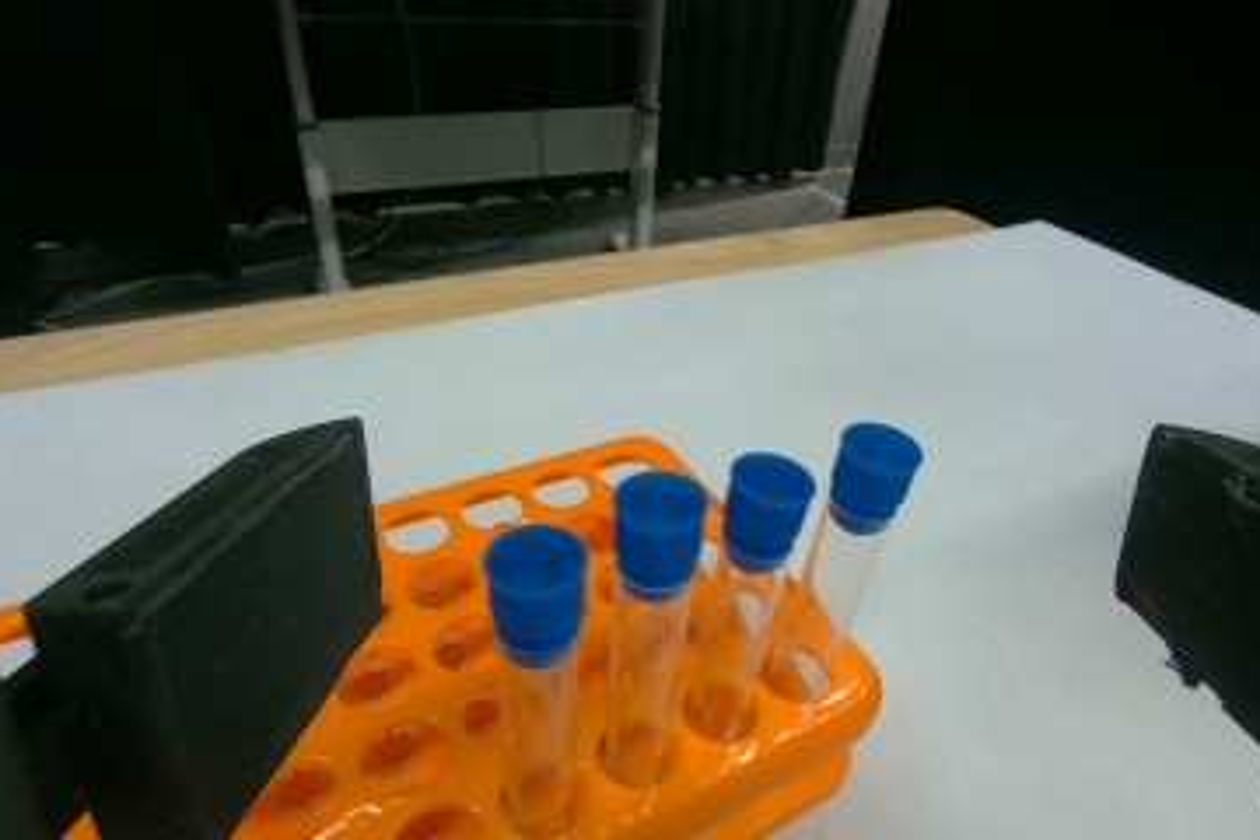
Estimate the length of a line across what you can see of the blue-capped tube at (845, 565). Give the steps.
Physical span: about 1.3 cm
Edge pixels: (810, 551), (869, 575)
Span in the image = sqrt((869 - 810)^2 + (575 - 551)^2) = 64 px
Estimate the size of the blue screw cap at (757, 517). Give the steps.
Physical span: about 2.2 cm
Edge pixels: (737, 564), (783, 458)
Span in the image = sqrt((783 - 737)^2 + (564 - 458)^2) = 116 px
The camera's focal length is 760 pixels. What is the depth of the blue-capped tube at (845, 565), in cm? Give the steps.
Depth = focal length * physical span / span in the image = 760 * 1.3 / 64 = 15.4 cm
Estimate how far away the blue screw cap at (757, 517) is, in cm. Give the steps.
Depth = focal length * physical span / span in the image = 760 * 2.2 / 116 = 14.4 cm
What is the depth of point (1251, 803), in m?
0.22
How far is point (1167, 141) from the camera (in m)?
1.01
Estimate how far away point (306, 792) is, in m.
0.16
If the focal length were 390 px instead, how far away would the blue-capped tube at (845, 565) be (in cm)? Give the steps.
Depth = focal length * physical span / span in the image = 390 * 1.3 / 64 = 7.9 cm
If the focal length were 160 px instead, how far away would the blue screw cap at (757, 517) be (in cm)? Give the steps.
Depth = focal length * physical span / span in the image = 160 * 2.2 / 116 = 3.0 cm
